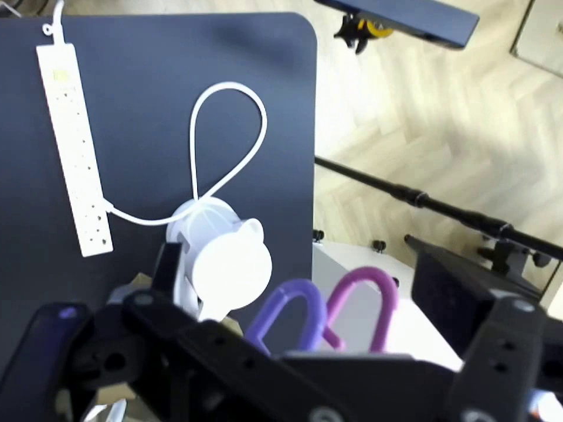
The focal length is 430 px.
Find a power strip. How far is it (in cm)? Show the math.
Location: (57, 54)
Edges: (54, 44), (95, 254)
Size in the image = sqrt((95 - 54)**2 + (254 - 44)**2) = 214 px
True size ~ 32.8 cm
Depth = focal length * true size / size in the image = 430 * 32.8 / 214 = 65.9 cm
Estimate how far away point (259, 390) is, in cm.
7.6
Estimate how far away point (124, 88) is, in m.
0.67
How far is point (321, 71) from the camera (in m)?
1.59
